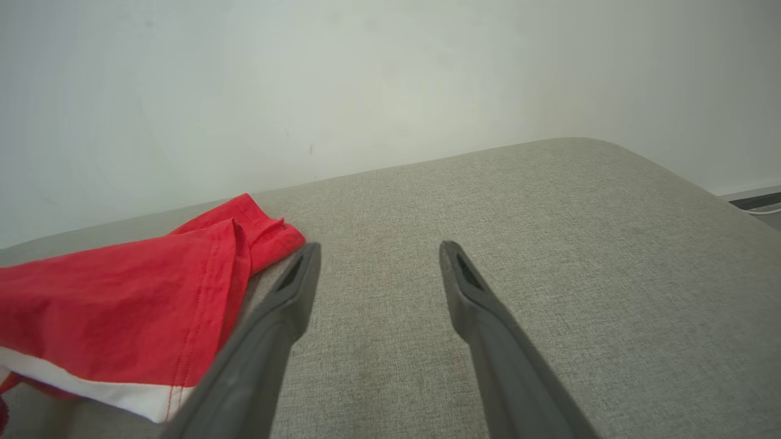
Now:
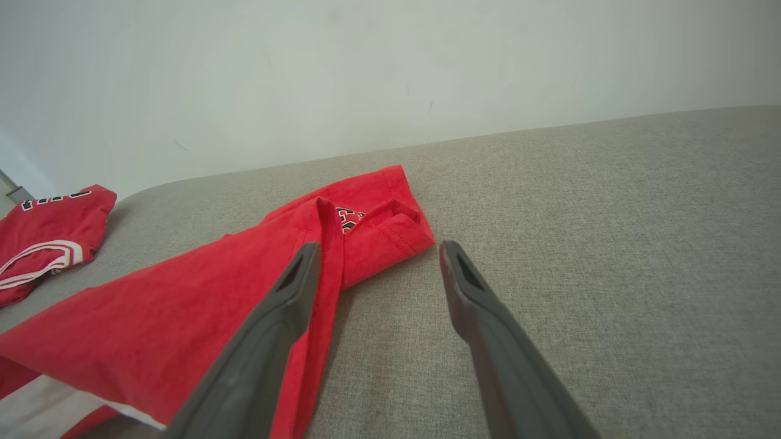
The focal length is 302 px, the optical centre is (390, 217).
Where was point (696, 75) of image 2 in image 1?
[517, 116]
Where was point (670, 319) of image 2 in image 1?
[445, 313]
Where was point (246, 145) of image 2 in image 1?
[121, 193]
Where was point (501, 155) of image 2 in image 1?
[357, 192]
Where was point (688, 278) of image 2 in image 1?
hidden
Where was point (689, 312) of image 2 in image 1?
hidden
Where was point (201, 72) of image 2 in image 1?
[64, 120]
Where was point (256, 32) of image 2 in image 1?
[125, 81]
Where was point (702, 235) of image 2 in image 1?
[481, 245]
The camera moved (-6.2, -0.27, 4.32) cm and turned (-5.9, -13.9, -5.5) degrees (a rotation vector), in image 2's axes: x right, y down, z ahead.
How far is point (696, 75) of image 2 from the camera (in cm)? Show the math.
Match in image 1: (517, 116)
Lens distortion: too large to triangulate
Depth by eye ≈ 39.5 cm
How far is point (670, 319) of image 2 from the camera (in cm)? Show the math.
Match in image 1: (445, 313)
Lens distortion: too large to triangulate
Depth by eye ≈ 14.5 cm
